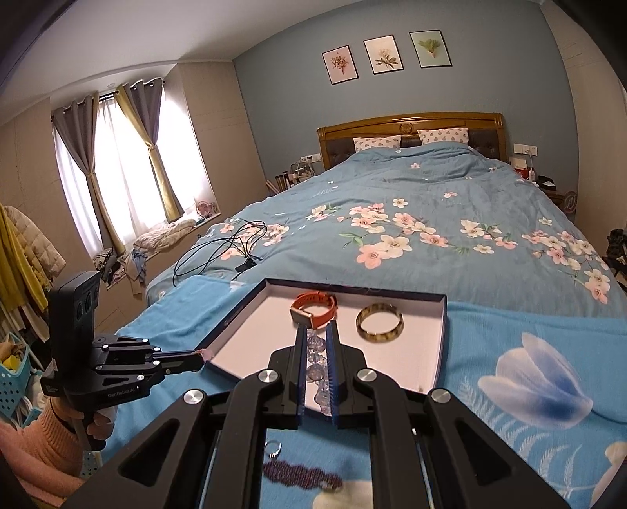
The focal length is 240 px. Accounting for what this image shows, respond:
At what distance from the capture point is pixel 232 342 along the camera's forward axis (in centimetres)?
34.1

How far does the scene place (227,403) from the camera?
0.214 ft

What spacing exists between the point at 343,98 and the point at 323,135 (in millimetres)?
464

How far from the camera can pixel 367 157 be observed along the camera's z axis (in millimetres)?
1775

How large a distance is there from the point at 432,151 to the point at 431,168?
0.29 m

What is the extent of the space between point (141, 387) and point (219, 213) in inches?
102.01

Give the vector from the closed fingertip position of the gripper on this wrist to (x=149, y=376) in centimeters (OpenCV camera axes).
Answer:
(-14.5, 5.5, 3.0)

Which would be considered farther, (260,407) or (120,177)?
(120,177)

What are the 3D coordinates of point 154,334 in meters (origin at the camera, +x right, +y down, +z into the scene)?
(-0.316, 0.126, 0.388)

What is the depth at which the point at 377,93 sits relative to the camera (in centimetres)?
172.9

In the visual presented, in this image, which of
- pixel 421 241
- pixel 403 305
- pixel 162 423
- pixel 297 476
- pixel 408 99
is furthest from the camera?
pixel 408 99

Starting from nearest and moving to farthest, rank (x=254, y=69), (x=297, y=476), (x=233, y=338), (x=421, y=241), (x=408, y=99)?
(x=297, y=476) → (x=233, y=338) → (x=421, y=241) → (x=408, y=99) → (x=254, y=69)

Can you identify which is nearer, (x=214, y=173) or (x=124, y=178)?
(x=124, y=178)

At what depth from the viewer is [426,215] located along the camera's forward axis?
780 millimetres

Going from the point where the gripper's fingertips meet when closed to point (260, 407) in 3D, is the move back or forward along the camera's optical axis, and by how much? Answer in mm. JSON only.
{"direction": "back", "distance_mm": 67}

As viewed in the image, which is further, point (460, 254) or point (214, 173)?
point (214, 173)

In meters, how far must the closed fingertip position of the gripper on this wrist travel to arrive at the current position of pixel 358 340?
0.18

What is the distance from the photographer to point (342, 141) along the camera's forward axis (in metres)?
2.10

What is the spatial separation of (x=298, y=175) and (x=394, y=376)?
2584 mm

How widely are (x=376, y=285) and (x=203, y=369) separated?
1.207 feet

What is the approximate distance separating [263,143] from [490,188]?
8.565ft

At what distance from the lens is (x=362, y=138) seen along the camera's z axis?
1.96 m

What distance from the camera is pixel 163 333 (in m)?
0.38

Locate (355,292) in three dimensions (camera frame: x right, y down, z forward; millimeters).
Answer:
(58, 30, 345)

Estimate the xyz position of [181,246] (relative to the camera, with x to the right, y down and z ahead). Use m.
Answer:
(-1.300, -0.243, 2.090)

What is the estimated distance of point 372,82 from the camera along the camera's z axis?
168.0cm

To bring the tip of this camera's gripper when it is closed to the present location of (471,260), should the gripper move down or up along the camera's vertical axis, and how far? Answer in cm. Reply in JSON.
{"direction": "up", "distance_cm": 6.3}
